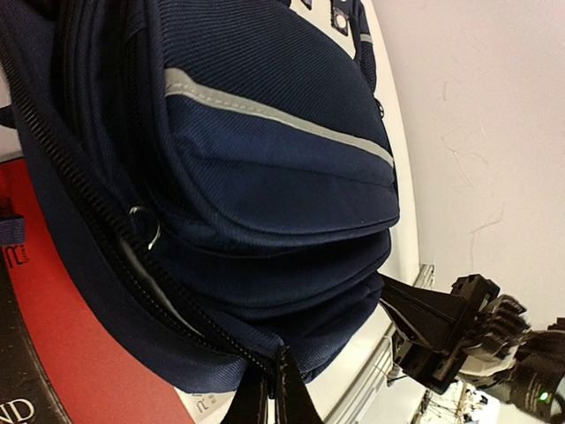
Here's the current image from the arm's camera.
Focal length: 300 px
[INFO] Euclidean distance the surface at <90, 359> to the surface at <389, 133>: 60.2 centimeters.
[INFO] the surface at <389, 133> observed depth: 57.2 centimeters.
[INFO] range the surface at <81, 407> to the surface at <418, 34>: 81.5 centimeters.
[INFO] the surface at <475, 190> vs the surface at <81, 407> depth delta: 46.0 centimeters.
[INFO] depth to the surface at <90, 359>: 15.4 centimeters.
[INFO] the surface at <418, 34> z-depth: 55.9 centimeters.
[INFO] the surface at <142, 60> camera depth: 8.3 centimeters.
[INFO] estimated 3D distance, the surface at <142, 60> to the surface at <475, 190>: 73.0 centimeters.
